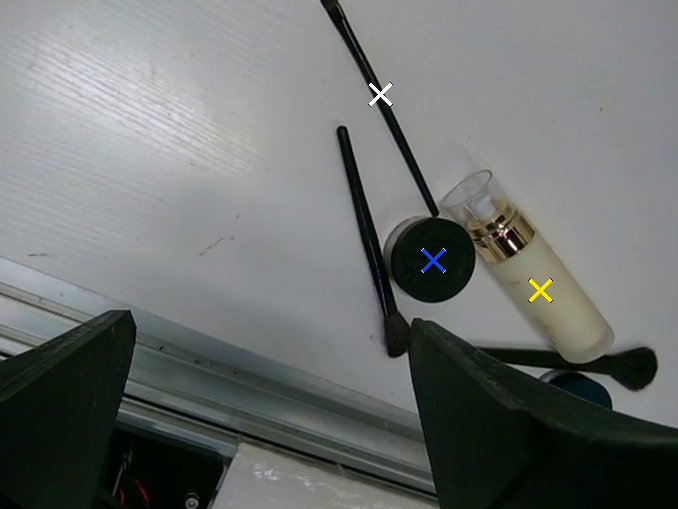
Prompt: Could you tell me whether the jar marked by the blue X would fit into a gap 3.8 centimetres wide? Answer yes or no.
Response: no

